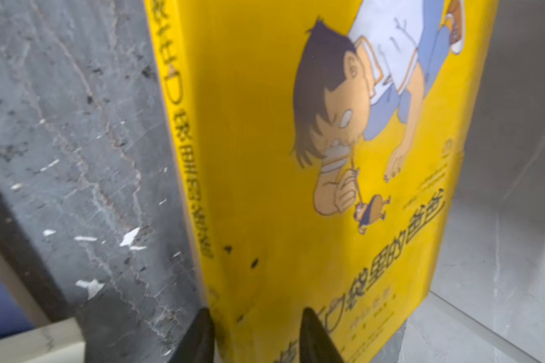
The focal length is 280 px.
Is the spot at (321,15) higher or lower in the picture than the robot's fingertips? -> In the picture, the spot at (321,15) appears higher than the robot's fingertips.
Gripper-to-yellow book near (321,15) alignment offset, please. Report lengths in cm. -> Approximately 1.8 cm to the right and 8.6 cm up.
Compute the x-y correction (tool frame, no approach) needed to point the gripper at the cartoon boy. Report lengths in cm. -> 3.6 cm to the right and 6.9 cm up in the gripper's frame.
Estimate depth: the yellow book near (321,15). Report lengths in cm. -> 7.3 cm or so.
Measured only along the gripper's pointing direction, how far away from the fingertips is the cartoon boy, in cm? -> The cartoon boy is 2.9 cm ahead.
